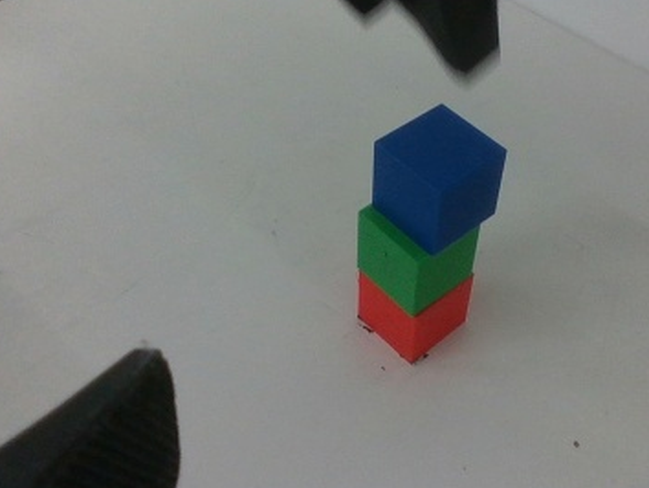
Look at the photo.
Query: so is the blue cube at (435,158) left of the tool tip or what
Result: No.
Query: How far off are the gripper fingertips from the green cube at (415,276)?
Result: 332 mm.
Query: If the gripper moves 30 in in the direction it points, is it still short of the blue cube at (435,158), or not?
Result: No.
